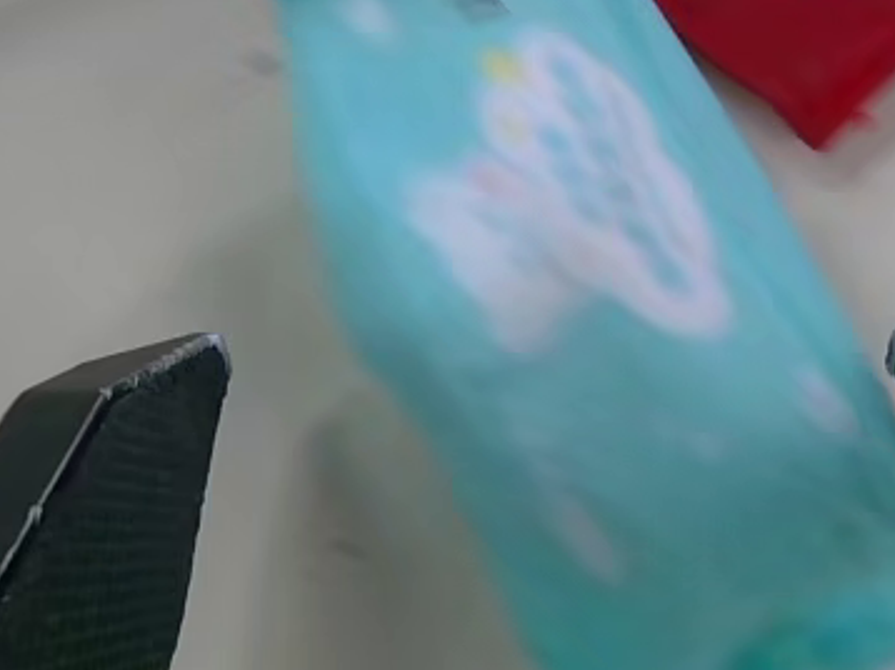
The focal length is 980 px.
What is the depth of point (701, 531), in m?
0.09
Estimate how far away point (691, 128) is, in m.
0.11
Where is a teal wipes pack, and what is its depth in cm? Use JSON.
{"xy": [591, 341], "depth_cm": 9.6}
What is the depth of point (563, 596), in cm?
8.9
